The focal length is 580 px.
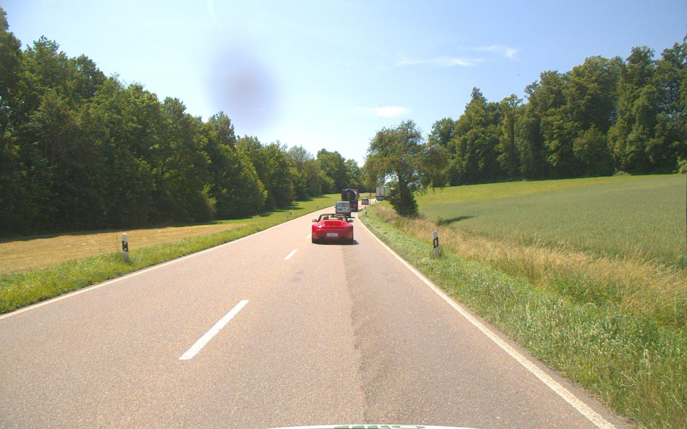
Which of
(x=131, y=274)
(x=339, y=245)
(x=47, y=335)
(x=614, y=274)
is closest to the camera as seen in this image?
(x=47, y=335)

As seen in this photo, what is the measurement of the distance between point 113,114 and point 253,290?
7017 cm

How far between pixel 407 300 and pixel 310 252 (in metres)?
10.8

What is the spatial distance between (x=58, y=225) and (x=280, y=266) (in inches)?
2218

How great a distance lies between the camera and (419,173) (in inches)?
2469

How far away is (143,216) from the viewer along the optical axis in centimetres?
7864

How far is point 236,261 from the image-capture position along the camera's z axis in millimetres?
17536

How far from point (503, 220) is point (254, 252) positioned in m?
33.5

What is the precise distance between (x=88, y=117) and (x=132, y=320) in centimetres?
6455

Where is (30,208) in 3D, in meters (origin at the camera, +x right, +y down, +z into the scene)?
(-31.52, -0.27, 57.11)

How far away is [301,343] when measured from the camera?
6.77 m

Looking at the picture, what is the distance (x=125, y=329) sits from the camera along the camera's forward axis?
299 inches

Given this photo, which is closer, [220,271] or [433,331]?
[433,331]

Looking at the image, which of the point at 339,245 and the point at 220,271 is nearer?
the point at 220,271

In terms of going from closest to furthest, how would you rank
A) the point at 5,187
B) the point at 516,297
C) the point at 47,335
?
1. the point at 47,335
2. the point at 516,297
3. the point at 5,187

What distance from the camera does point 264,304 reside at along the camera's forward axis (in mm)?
9378

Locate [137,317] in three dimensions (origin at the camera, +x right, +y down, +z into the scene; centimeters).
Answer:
(-307, 148, 841)

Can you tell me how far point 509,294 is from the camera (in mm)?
9056

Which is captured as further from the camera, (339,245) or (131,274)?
(339,245)

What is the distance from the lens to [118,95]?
76.6 meters

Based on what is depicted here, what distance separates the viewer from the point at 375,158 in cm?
6661

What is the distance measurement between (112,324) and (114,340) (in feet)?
4.07

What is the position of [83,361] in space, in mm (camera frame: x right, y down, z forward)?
(-2749, 1487, 5981)
